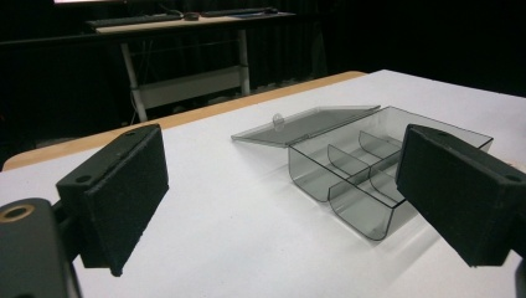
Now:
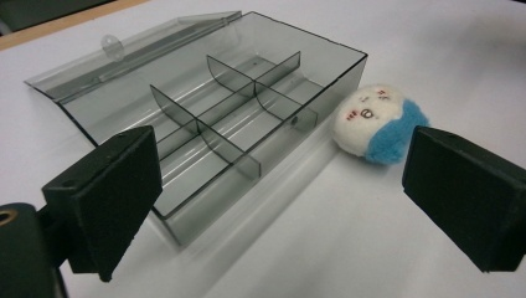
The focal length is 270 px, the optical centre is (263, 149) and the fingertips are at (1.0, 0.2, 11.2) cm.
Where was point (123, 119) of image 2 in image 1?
[308, 164]
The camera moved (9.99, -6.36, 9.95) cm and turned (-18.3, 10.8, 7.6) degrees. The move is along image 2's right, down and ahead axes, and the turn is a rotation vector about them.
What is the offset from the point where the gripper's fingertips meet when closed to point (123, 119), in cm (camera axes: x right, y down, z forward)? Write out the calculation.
Same point in image 1: (308, 164)
Lens distortion: small
Without the rotation = (308, 164) rotated by (18.3, -10.8, -7.6) degrees = (253, 74)
Disparity in x = 253 - 123 = 130 px
Pixels from centre = 253 - 263 = -10 px
Depth = (focal length · move right - pixels from centre · move ahead) / disparity = (270 · 9.99 - (-10) · 9.95) / 130 = (2697.3 - (-99.5)) / 130 = 2796.8 / 130 = 21.5 cm
Right of the camera = (x - centre x) · depth / focal length = (123 - 263) · 21.5 / 270 = -11.1 cm
Down from the camera = (y - centre y) · depth / focal length = (119 - 149) · 21.5 / 270 = -2.4 cm
Offset = (right, down, depth) - fingertips = (-11.1, -2.4, 21.5) - (1.0, 0.2, 11.2) = (-12.1, -2.6, 10.3) cm
Between the fingers? no
